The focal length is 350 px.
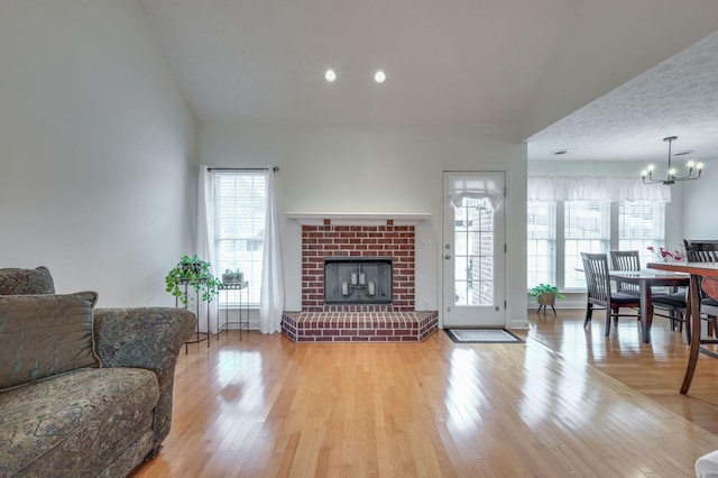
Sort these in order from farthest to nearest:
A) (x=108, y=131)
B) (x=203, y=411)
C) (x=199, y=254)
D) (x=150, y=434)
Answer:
(x=199, y=254)
(x=108, y=131)
(x=203, y=411)
(x=150, y=434)

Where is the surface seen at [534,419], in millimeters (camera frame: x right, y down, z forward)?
(1106, 1134, 2203)

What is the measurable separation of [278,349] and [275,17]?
3280 millimetres

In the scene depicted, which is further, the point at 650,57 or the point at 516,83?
the point at 516,83

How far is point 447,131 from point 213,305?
11.8ft

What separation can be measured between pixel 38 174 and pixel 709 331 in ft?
20.4

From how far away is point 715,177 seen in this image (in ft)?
17.3

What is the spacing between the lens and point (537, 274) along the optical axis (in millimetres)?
5488

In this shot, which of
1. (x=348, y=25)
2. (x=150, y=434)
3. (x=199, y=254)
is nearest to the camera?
(x=150, y=434)

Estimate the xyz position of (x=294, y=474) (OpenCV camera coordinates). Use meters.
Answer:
(-0.31, 1.13, 1.69)

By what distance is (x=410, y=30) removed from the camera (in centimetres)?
347

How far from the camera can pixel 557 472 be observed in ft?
5.56

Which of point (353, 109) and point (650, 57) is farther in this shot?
point (353, 109)

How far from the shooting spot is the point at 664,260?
419cm

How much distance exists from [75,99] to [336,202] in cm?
265

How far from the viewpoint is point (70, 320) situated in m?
1.66

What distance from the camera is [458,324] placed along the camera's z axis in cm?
443

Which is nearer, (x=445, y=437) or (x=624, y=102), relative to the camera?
(x=445, y=437)

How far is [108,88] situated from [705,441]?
15.3 feet

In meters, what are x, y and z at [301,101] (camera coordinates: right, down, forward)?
(-0.68, -1.63, 4.14)

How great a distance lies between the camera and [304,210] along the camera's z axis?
4418 millimetres

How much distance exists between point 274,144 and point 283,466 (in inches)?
142

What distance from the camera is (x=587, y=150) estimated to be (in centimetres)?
484
